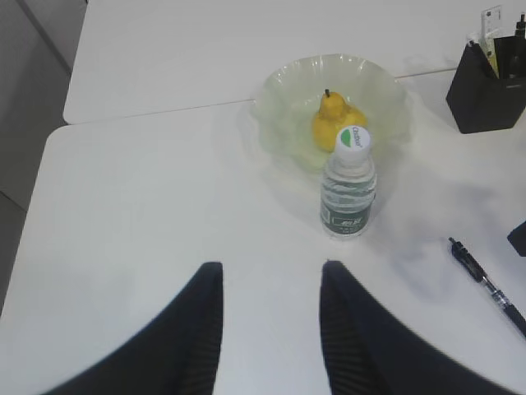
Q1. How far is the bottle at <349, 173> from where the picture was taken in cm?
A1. 39.2 cm.

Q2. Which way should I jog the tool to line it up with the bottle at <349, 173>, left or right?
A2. Right.

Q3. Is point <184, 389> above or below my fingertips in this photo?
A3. Below.

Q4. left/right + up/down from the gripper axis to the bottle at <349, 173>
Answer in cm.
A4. Right: 7.9 cm, down: 5.8 cm.

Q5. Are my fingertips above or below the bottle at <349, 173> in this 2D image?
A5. Below.

